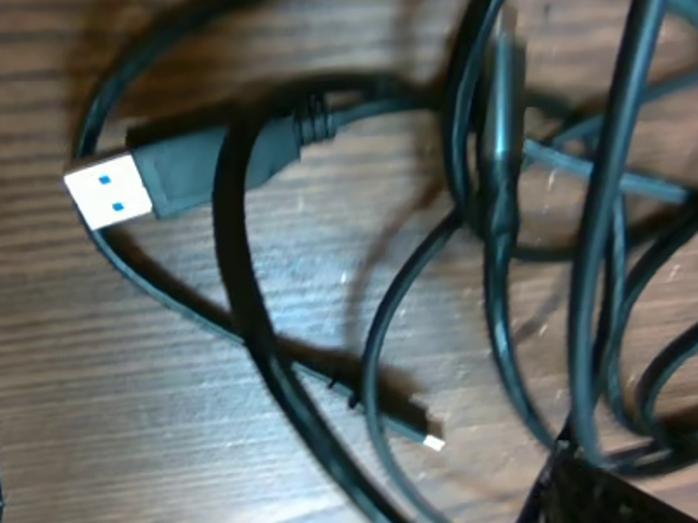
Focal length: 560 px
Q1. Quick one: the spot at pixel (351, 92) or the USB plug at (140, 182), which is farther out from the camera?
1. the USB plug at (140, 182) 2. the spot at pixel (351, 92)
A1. 2.

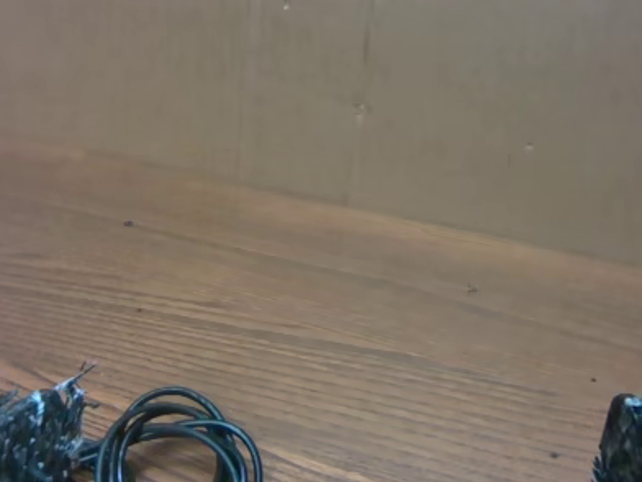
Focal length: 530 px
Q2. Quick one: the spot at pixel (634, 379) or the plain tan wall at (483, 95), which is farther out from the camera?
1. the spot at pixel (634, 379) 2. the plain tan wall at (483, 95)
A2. 2.

